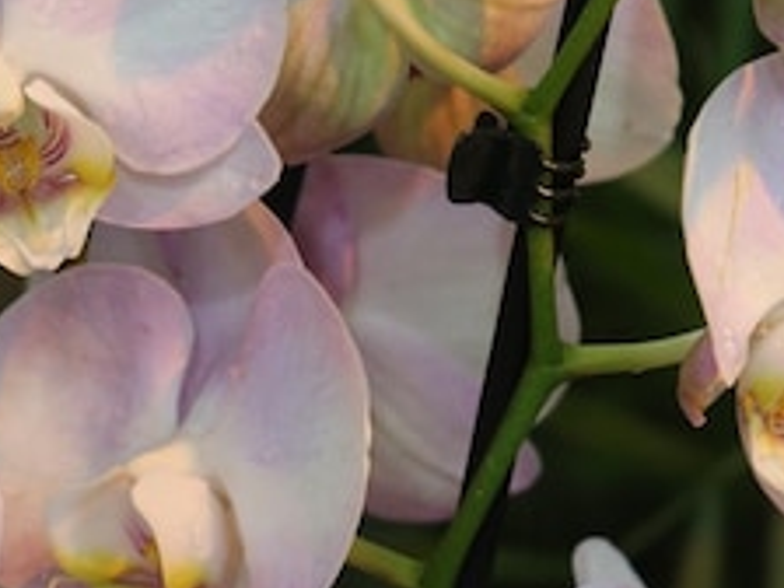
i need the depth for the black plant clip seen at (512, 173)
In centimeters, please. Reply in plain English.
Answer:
Looking through the camera, the black plant clip seen at (512, 173) is about 67cm away.
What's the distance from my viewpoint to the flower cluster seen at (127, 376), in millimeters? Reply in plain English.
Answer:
In this image, the depth of the flower cluster seen at (127, 376) is roughly 681mm.
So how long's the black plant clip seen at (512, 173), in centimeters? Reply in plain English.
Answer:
The real-world length of the black plant clip seen at (512, 173) comes to approximately 2cm.
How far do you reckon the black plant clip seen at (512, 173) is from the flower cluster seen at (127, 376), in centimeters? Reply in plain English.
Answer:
In the real scene, the black plant clip seen at (512, 173) and the flower cluster seen at (127, 376) are separated by 7cm, point to point.
